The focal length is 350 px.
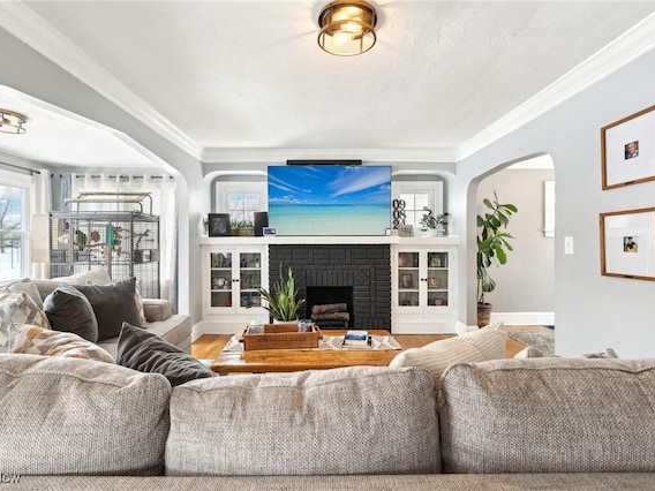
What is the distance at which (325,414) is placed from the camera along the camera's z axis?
2.27ft

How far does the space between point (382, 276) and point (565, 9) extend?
312cm

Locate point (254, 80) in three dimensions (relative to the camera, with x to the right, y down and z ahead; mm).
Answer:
(-510, -1153, 2465)

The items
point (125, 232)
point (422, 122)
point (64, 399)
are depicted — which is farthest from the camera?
point (125, 232)

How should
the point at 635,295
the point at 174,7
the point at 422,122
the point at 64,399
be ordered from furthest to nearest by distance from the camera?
the point at 422,122, the point at 635,295, the point at 174,7, the point at 64,399

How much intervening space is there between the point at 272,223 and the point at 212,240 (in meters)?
0.80

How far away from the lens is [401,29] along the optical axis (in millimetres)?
1898

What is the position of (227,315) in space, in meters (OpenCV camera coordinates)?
(-1.30, 0.91, 4.60)

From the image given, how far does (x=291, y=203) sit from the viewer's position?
446 cm

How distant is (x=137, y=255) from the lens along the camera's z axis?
4270 mm

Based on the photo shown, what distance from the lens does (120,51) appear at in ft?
6.89

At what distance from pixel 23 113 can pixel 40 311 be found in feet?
7.10

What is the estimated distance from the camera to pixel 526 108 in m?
2.97

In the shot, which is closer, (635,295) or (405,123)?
(635,295)

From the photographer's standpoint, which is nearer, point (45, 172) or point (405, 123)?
point (405, 123)

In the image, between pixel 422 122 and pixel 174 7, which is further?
pixel 422 122

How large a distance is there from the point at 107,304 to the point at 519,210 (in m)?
5.00

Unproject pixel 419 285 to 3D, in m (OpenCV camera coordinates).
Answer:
(1.19, 0.52, 4.62)

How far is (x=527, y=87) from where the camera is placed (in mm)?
2639

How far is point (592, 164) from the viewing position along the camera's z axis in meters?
2.35

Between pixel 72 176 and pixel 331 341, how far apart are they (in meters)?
4.62

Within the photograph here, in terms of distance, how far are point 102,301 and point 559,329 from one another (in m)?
3.35

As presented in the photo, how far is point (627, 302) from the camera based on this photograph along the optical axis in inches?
82.5
